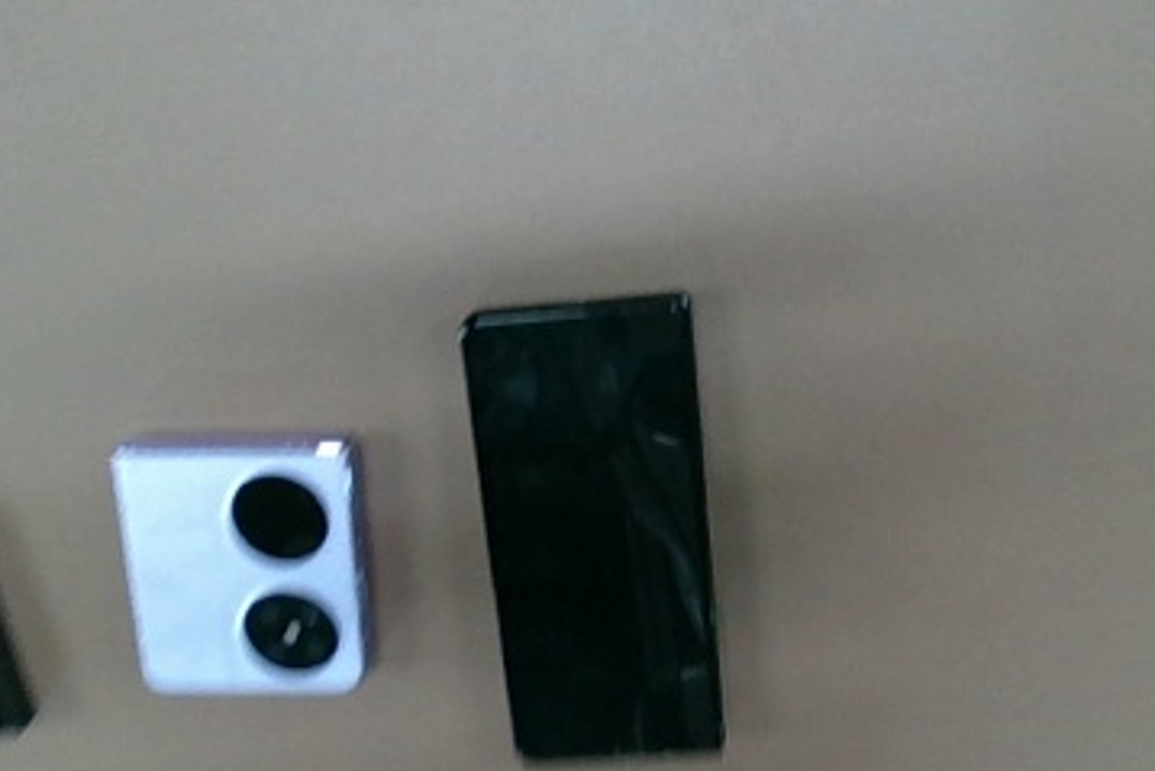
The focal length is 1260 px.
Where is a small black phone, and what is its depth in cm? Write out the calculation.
Location: (582, 388)
Edge pixels: (487, 538), (709, 520)
Size in the image = √((709 − 487)² + (538 − 520)²) = 223 px
Real size ≈ 7.0 cm
Distance = focal length × real size ÷ size in the image = 1260 × 7.0 ÷ 223 = 39.6 cm
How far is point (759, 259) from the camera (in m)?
0.39
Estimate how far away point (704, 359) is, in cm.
39.7
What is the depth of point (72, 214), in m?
0.38
